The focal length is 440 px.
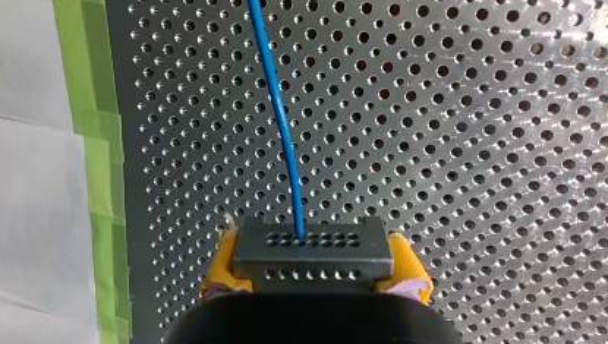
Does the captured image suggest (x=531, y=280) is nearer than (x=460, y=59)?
No

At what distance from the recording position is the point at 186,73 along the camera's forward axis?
374 mm

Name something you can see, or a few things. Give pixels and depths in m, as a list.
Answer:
- worktop (469,142): 0.341 m

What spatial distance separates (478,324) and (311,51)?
0.279 meters

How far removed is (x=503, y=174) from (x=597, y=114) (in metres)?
0.074

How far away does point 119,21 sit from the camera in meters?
0.373

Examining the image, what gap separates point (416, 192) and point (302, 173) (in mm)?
97

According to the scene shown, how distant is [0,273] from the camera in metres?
0.532

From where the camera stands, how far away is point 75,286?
495mm

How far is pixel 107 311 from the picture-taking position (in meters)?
0.494

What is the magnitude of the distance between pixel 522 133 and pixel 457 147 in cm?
4.6

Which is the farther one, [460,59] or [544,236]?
[544,236]

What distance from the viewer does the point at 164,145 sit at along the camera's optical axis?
0.403 metres

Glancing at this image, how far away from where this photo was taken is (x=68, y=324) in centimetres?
52.3

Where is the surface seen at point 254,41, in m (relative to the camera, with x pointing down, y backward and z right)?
(-0.103, -0.352, -0.039)

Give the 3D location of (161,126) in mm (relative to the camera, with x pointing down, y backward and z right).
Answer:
(-40, -397, -127)

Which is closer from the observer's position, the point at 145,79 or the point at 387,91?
the point at 387,91

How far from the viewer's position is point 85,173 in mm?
435
